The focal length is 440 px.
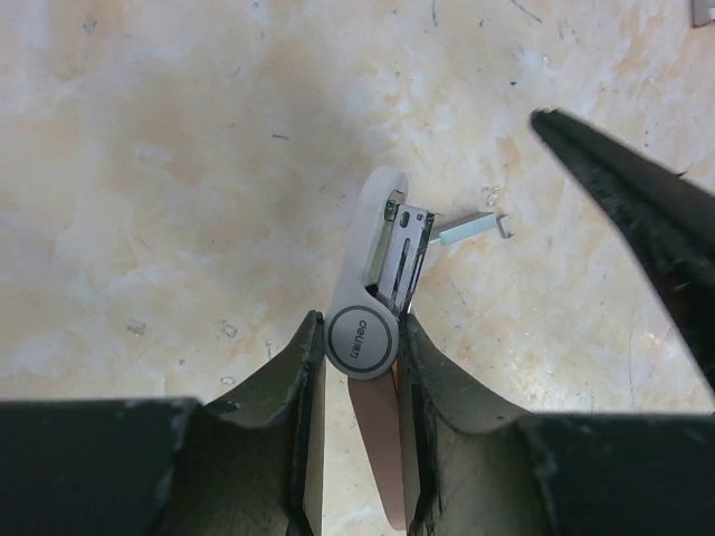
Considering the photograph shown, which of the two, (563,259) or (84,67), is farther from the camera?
(563,259)

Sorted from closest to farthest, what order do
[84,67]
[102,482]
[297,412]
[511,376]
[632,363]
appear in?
[102,482] → [297,412] → [84,67] → [511,376] → [632,363]

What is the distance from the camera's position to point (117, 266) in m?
0.183

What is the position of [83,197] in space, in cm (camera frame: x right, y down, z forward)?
(-11.3, -2.9, 17.5)

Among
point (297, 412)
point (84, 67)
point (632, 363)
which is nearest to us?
point (297, 412)

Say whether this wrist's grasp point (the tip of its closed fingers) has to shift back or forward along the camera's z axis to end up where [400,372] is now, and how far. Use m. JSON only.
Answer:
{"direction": "back", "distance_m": 0.025}

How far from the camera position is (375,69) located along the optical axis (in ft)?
0.688

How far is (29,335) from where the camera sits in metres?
0.175

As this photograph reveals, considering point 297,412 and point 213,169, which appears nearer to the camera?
point 297,412

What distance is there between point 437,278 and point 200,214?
12.4 cm

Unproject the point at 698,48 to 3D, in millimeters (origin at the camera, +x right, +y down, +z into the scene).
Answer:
(219, -144, 282)

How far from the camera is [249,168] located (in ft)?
0.642

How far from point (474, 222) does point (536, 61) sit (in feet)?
0.329

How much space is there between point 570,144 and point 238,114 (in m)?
0.140

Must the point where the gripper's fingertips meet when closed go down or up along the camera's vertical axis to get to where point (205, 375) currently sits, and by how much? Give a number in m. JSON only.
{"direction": "down", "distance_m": 0.030}

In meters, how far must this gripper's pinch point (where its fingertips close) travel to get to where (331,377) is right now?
0.084

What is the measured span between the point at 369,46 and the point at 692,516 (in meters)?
0.217

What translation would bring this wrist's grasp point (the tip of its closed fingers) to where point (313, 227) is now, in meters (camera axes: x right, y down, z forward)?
(-0.025, -0.039, 0.060)

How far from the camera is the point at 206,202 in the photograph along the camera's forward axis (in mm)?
191

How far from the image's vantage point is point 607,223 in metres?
0.274

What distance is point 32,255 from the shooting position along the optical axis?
0.563 ft

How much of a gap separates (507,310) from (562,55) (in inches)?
5.89

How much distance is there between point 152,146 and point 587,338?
27.1cm

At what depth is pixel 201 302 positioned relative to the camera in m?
0.196

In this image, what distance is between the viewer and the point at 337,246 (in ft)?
0.704

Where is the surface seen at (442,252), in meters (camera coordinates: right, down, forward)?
(0.043, -0.009, 0.236)
